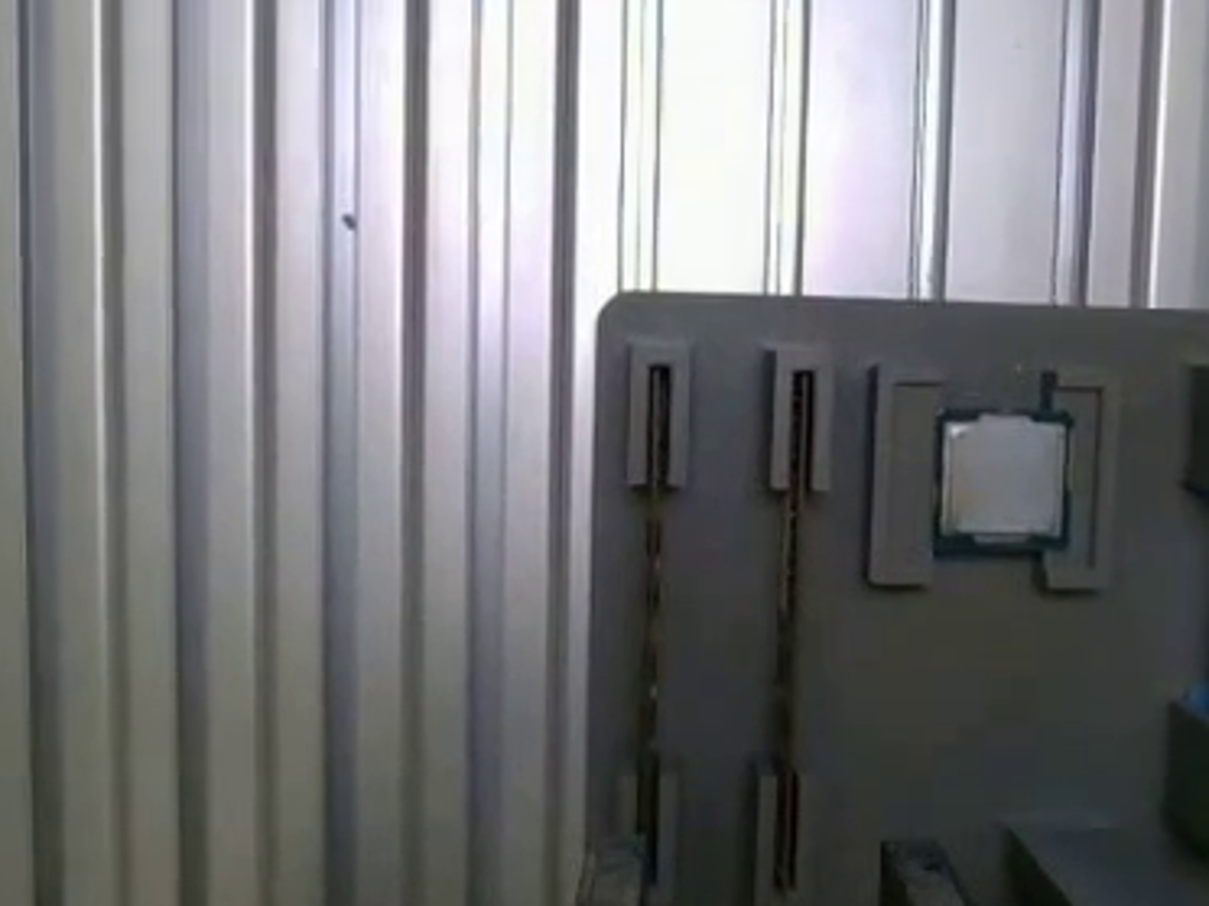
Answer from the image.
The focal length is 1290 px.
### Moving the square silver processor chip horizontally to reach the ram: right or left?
left

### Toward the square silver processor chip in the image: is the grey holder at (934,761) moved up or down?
up

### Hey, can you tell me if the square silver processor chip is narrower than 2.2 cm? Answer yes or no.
no

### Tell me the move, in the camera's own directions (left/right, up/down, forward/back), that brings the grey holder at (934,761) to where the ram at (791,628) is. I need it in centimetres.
left 4.0, up 3.7 and back 0.8

